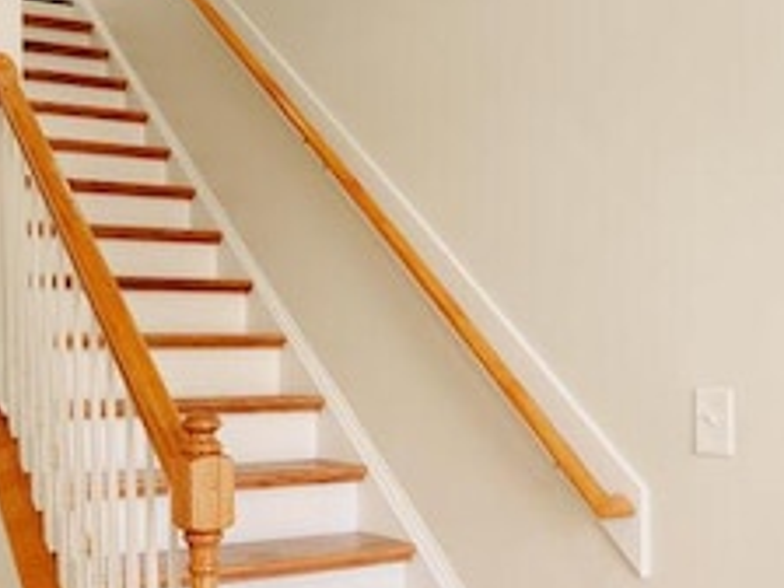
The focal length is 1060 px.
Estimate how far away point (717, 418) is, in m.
1.97
